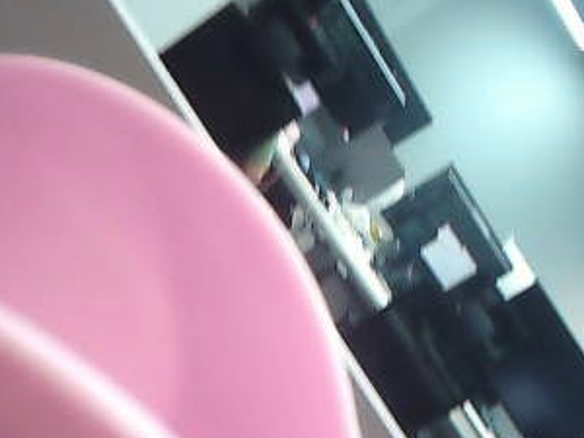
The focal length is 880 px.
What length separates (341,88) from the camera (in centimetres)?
348.3

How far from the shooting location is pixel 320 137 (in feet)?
12.290

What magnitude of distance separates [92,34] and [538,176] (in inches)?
192.82

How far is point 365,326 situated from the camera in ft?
10.789

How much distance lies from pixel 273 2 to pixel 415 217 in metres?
1.220

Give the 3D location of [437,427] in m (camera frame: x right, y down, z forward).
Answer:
(0.579, 0.829, 3.460)

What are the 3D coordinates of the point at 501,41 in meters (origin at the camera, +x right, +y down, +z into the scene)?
(1.260, -1.059, 5.448)

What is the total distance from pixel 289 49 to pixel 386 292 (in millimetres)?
1192

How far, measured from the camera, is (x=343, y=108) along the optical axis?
350.7cm

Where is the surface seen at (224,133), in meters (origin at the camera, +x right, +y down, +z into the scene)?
(-0.207, -0.263, 2.777)

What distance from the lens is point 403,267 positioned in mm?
3616

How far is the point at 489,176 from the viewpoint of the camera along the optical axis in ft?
17.331

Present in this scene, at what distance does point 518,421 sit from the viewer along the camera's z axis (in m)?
3.538

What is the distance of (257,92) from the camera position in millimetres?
2741

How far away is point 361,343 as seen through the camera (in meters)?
3.301

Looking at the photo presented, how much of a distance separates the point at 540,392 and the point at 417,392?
24.59 inches
